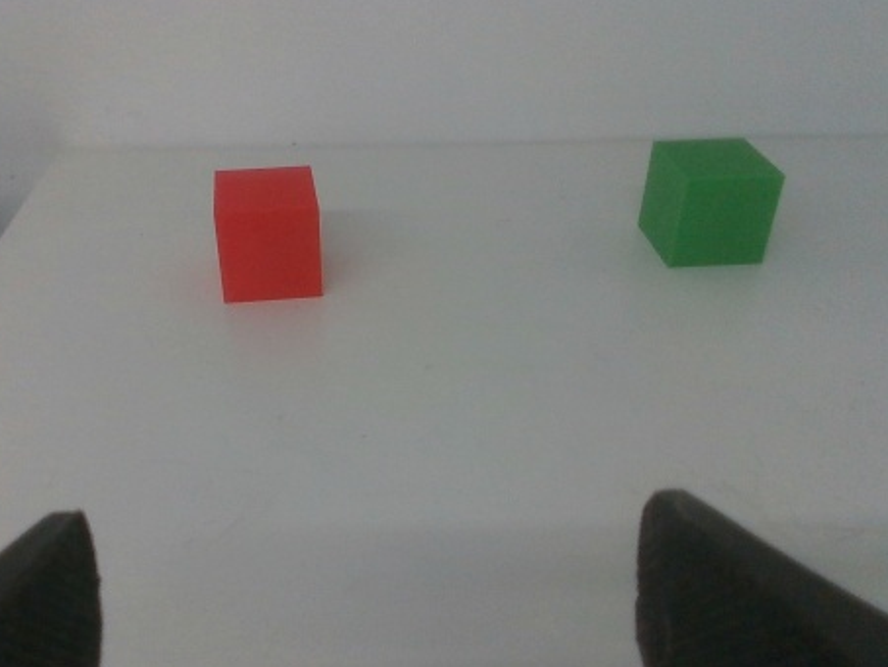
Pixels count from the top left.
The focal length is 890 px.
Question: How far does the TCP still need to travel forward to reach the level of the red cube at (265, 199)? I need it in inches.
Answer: Around 13.2 inches to go.

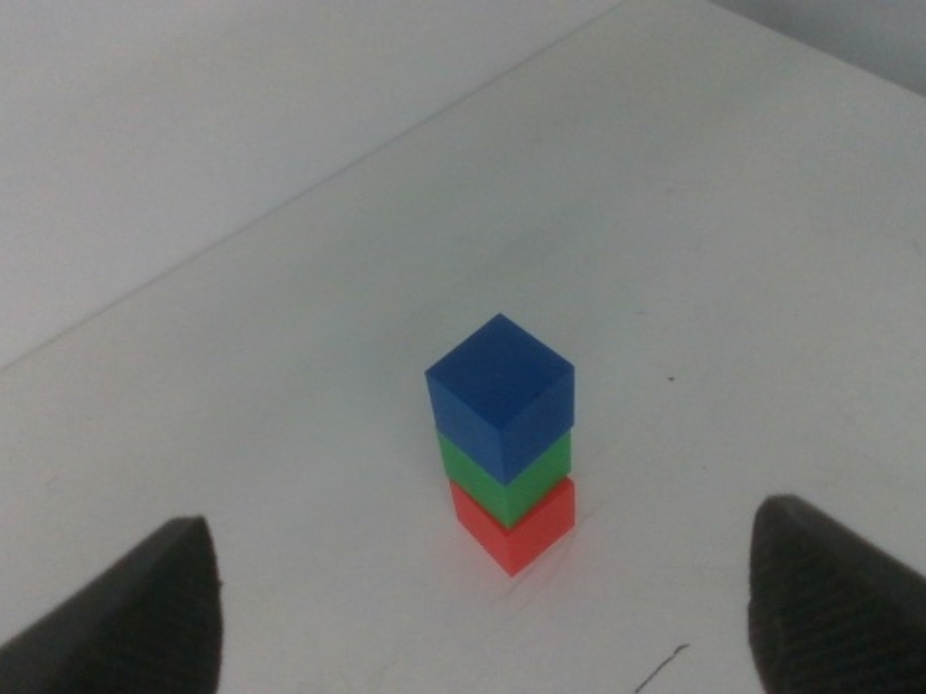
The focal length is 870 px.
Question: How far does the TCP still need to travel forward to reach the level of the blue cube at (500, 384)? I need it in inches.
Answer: Around 10.8 inches to go.

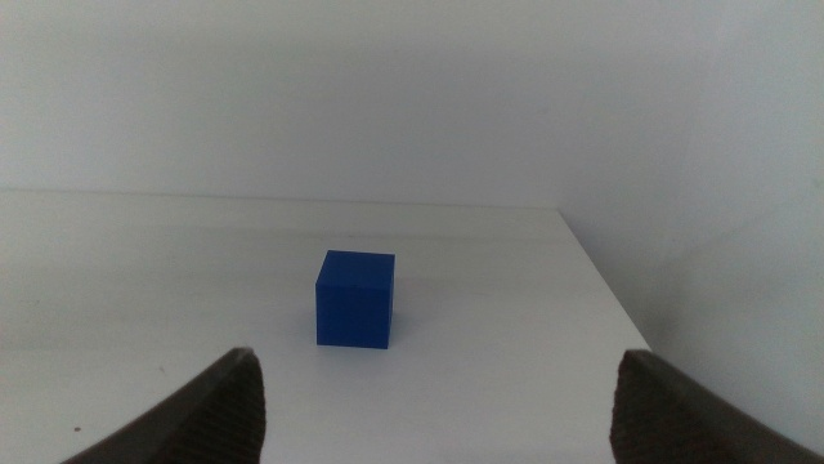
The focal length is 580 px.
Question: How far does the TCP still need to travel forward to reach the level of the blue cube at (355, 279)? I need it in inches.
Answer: Around 10.5 inches to go.

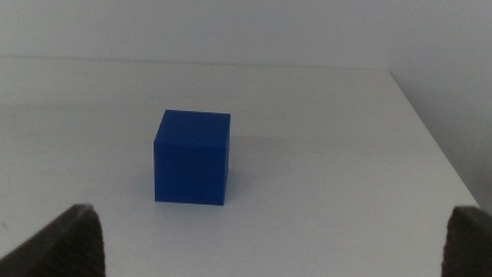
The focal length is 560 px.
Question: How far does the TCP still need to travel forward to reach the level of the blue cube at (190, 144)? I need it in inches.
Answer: Around 10.0 inches to go.

